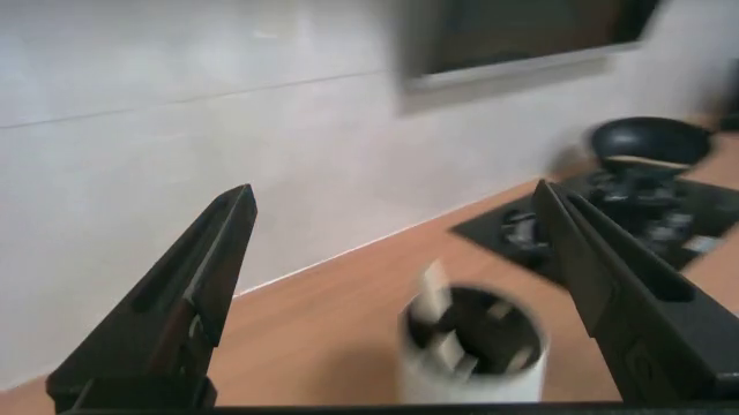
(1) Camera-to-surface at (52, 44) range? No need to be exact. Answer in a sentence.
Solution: It's about 535mm away.
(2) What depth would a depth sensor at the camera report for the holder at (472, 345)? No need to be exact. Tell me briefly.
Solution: 373mm or so.
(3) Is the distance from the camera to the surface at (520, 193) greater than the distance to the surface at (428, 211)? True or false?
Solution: True
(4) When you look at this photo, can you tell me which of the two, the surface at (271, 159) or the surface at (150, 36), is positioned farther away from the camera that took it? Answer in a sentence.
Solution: The surface at (271, 159) is more distant.
